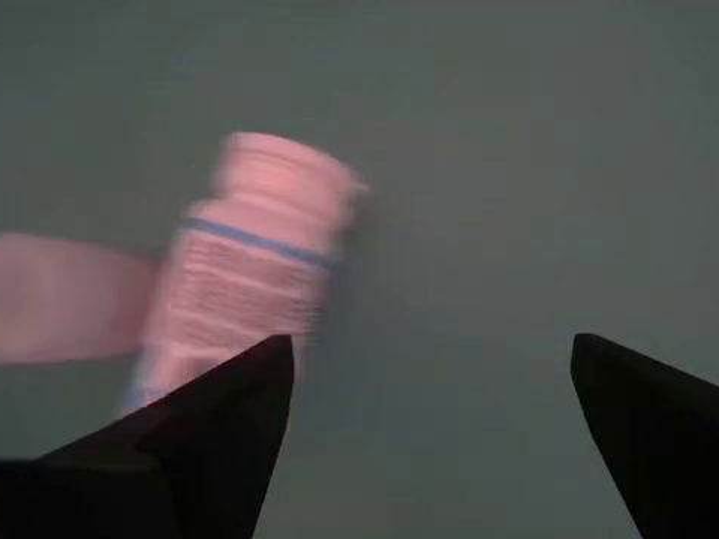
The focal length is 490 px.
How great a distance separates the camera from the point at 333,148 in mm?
176

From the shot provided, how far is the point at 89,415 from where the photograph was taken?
0.177 metres

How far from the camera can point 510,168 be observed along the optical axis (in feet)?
0.556

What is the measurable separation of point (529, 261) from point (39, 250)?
0.475ft

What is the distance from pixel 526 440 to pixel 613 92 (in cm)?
12.7

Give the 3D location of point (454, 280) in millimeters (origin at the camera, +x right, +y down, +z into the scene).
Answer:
(34, 4, 169)

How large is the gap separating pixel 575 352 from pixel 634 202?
0.289ft

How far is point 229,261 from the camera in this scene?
0.456 ft

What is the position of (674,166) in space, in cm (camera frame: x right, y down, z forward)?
(11.1, -3.6, 16.3)

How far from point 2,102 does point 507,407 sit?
0.711 ft

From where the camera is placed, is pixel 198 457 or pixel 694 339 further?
pixel 694 339

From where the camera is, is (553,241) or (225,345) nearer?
(225,345)

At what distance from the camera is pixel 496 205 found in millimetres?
169

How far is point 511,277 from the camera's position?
6.56 inches

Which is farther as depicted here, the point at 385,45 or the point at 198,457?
the point at 385,45

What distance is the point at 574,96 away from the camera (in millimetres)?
169

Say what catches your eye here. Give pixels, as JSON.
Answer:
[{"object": "blue band", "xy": [261, 241]}]

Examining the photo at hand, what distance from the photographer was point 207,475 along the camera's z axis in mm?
70
